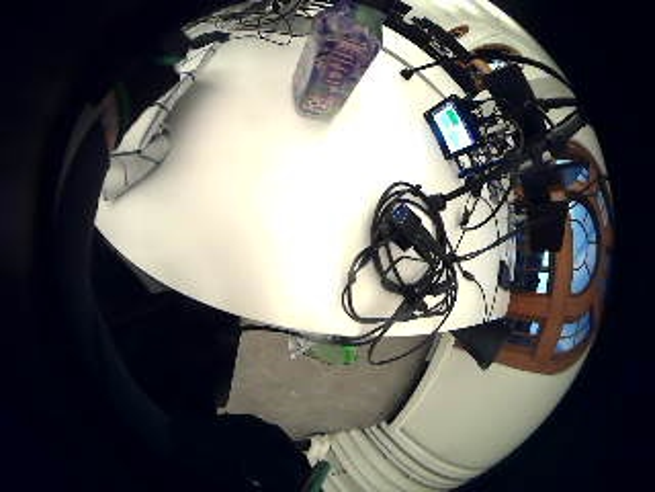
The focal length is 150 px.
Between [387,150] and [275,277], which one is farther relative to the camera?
[387,150]

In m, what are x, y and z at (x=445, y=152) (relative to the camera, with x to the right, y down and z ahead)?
(0.269, -0.201, 0.285)

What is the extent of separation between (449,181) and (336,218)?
30.4 cm

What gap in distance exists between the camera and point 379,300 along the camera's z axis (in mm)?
214

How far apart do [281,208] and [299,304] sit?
11.3cm

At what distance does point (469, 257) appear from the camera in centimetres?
21.9

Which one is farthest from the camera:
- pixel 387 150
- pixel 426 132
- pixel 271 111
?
pixel 426 132

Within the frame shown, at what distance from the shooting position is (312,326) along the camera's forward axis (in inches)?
6.88

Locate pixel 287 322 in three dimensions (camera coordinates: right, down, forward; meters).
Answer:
(-0.053, 0.102, 0.165)

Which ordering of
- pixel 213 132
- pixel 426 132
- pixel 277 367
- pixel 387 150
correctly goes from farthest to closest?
pixel 277 367 → pixel 426 132 → pixel 387 150 → pixel 213 132

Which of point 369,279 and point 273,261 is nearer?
point 273,261

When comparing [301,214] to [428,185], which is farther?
[428,185]

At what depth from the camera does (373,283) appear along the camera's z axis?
211 millimetres

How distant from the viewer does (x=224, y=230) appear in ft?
0.474

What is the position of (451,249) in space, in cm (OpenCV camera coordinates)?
(24.4, 2.5, 26.7)

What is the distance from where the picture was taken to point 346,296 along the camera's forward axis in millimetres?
194

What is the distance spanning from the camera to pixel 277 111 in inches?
6.52

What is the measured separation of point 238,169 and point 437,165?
0.369 metres

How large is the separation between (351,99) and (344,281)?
295mm

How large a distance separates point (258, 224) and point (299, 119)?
152 millimetres

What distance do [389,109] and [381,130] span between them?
7.6cm

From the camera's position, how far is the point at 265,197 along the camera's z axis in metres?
0.161

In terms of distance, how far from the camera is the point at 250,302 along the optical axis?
151 mm
